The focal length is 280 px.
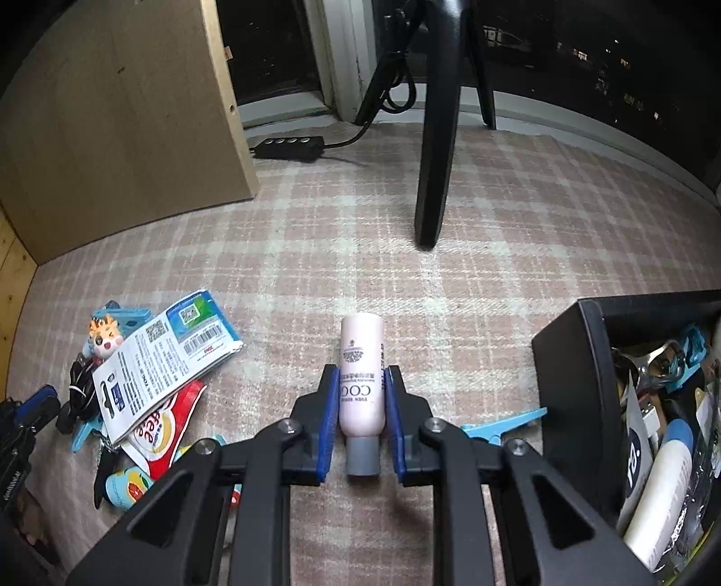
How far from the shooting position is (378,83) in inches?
7.23

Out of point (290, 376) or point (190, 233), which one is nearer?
point (290, 376)

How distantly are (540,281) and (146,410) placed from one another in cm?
23.8

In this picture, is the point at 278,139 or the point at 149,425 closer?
the point at 149,425

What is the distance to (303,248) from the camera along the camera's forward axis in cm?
16.9

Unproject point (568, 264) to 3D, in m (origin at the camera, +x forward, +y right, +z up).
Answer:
(0.145, 0.137, 0.023)

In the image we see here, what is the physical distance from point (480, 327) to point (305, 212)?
0.443 ft

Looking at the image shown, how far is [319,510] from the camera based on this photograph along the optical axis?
0.10 metres

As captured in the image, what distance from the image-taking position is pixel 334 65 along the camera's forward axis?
18.6 cm

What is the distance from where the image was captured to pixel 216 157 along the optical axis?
0.549 feet

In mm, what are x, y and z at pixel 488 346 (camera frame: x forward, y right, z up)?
(130, 65, -24)

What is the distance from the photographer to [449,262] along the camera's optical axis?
154mm

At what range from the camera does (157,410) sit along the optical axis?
110mm

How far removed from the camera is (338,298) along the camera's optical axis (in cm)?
15.1

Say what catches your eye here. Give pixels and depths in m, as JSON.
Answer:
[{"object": "pink tube", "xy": [360, 374], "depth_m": 0.114}, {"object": "blue clip", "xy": [504, 426], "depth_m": 0.101}, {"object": "black container", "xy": [568, 374], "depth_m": 0.091}, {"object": "black tripod leg", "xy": [435, 157], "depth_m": 0.129}, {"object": "power strip", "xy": [288, 146], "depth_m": 0.208}]

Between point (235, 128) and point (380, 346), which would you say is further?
point (235, 128)

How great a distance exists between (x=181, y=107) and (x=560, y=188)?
306 mm

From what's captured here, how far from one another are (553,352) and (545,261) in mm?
72
